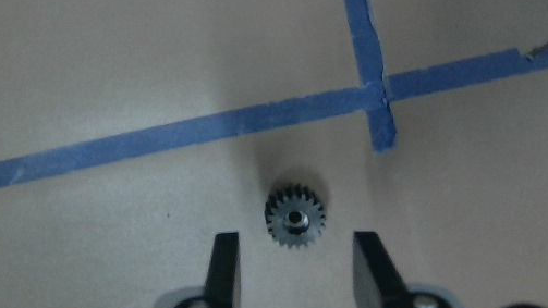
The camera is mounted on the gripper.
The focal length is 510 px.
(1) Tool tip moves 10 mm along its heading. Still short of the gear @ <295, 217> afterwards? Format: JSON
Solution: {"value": true}
